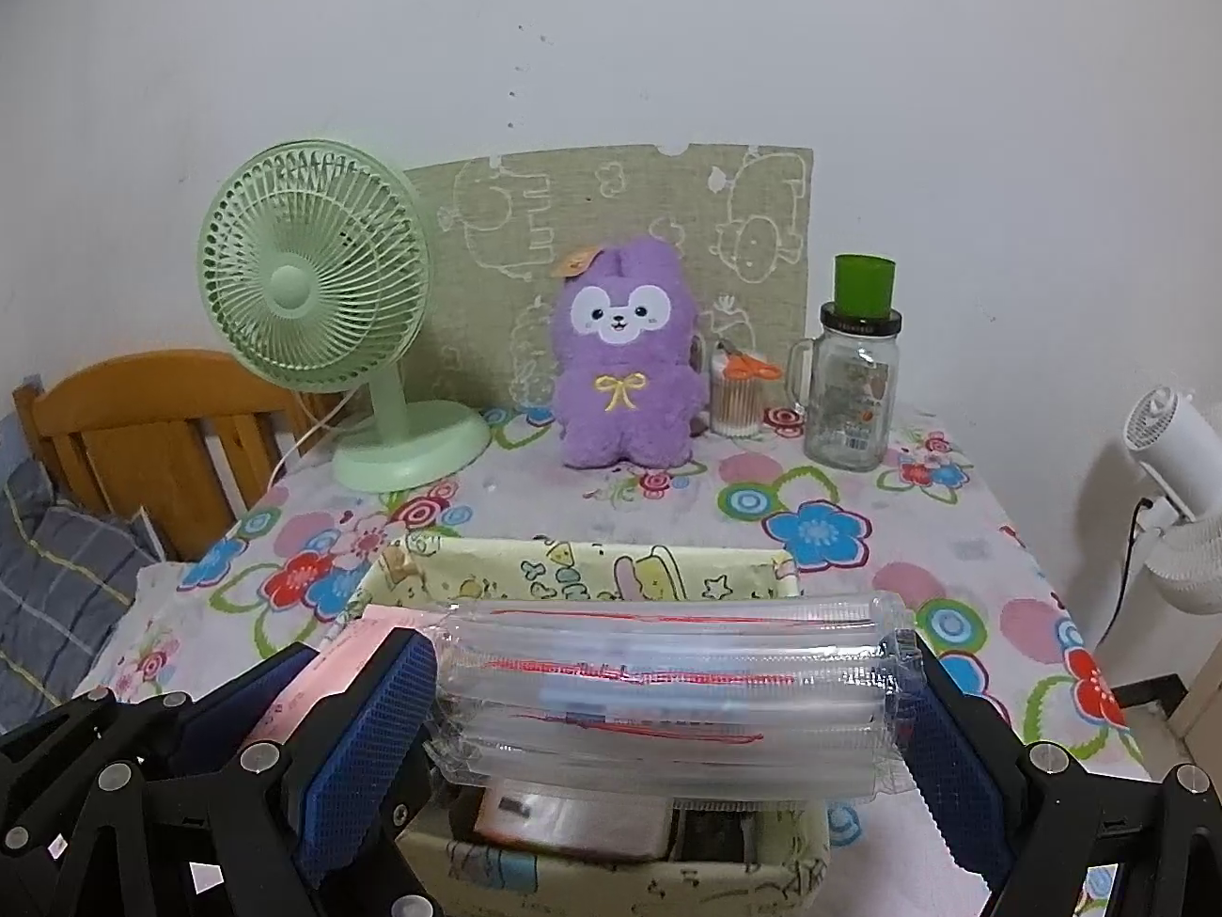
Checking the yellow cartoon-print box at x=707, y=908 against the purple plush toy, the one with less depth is the yellow cartoon-print box.
